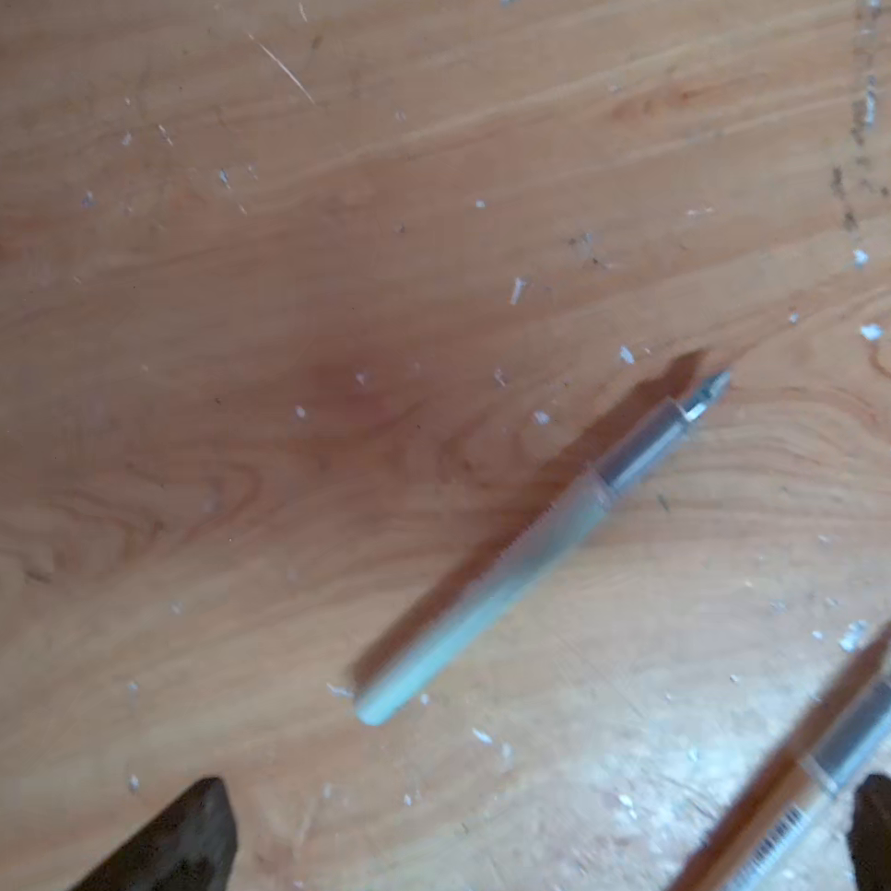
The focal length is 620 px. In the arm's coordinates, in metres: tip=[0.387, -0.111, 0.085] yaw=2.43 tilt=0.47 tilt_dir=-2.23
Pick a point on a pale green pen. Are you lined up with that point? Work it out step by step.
Pale green pen: pixel (501, 573)
Going straight down, the gripper lands at: (538, 656)
Gap right in the picture ≈ -0.010 m
Gap up in the picture ≈ 0.022 m
Picture right, in the arm's axes = (cos(yaw), sin(yaw)) = (cos(2.43), sin(2.43)) = (-0.757, 0.653)
Picture up, in the arm's axes = (-sin(yaw), cos(yaw)) = (-0.653, -0.757)
Move = gap right × picture right + gap up × picture up = -0.010 × (-0.757, 0.653) + 0.022 × (-0.653, -0.757) = (-0.007, -0.023) m
New position = tip + move = (0.387, -0.111) + (-0.007, -0.023) = (0.380, -0.134) m
Length of the move = √((-0.007)² + (-0.023)²) = 0.024 m
Lined up (within 0.02 m)? 0.024 ≥ 0.02, so no
